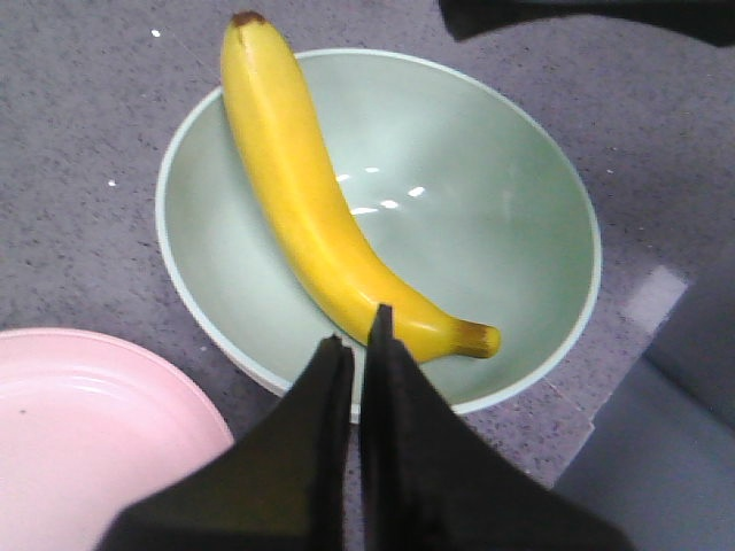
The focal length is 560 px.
real distance the point at (247, 168) to the point at (49, 239) (meters) = 0.132
real distance the point at (139, 280) to the point at (549, 127) (meters) = 0.309
real distance the point at (213, 403) to the point at (360, 302) (meters) = 0.088
distance camera to the point at (624, 328) (meters) = 0.341
